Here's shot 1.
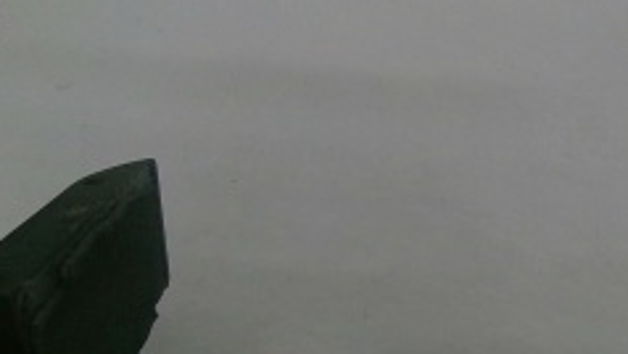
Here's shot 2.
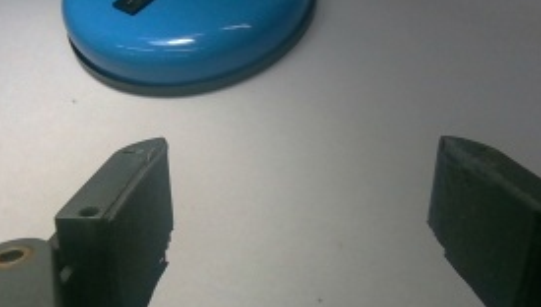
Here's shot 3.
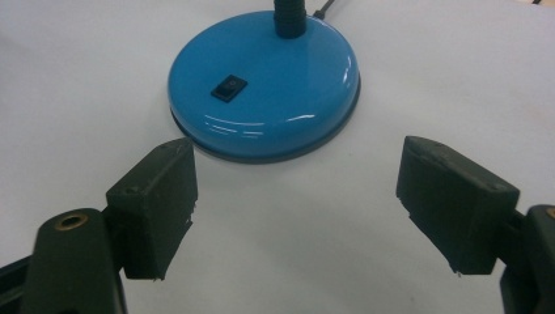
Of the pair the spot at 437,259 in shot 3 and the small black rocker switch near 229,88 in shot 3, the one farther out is the small black rocker switch near 229,88 in shot 3.
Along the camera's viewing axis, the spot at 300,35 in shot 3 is 8 inches out.
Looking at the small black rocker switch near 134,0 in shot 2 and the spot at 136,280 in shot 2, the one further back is the small black rocker switch near 134,0 in shot 2.
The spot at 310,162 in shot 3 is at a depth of 7 inches.
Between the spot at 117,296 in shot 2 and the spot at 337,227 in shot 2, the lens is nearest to the spot at 117,296 in shot 2.
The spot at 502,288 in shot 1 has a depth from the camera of 5 inches.
